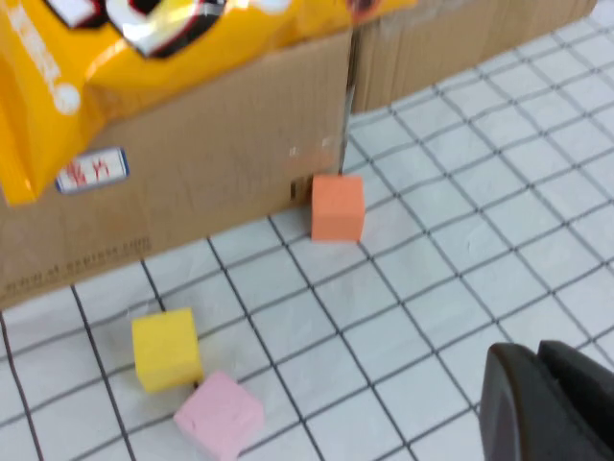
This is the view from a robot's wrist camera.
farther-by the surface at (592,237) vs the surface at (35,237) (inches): 3.5
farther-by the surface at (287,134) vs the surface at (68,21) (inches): 5.2
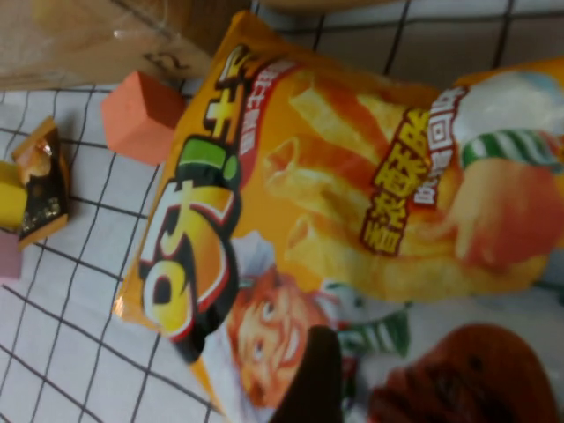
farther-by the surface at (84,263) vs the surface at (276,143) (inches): 7.0
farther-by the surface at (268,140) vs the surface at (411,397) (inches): 1.9
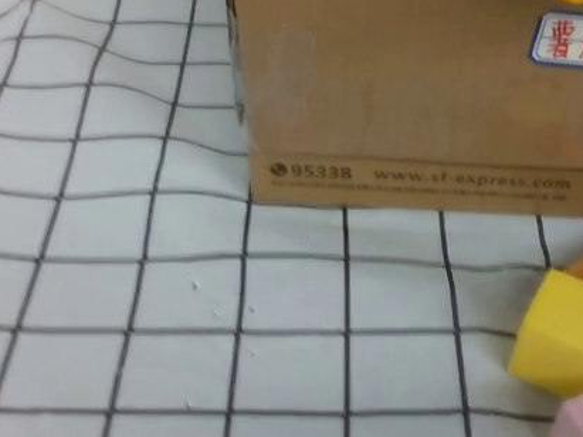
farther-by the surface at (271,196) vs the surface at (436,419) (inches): 3.2
